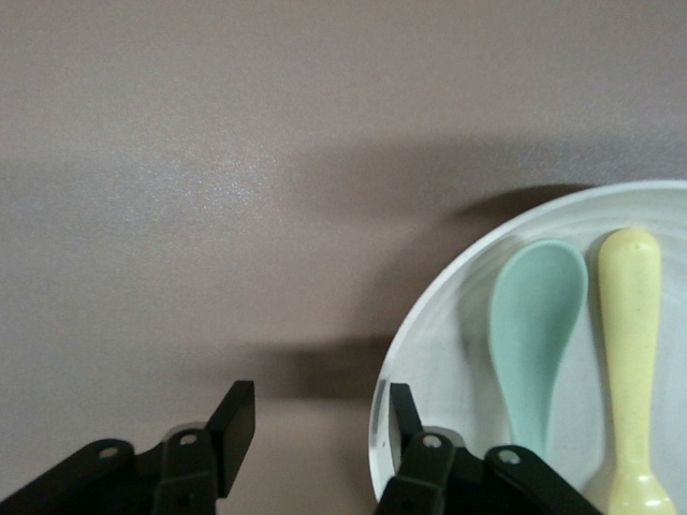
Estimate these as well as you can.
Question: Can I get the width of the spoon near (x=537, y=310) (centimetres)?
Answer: Something like 3.2 centimetres.

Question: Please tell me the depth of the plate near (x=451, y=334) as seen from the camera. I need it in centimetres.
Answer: 17.5 centimetres.

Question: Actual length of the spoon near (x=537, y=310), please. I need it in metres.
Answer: That's around 0.076 metres.

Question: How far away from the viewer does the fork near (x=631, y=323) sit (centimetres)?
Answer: 16.7 centimetres from the camera.

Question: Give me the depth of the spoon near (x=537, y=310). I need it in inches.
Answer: Somewhere near 6.4 inches.

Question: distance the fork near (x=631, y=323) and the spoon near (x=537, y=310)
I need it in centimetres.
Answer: ~4.1 centimetres

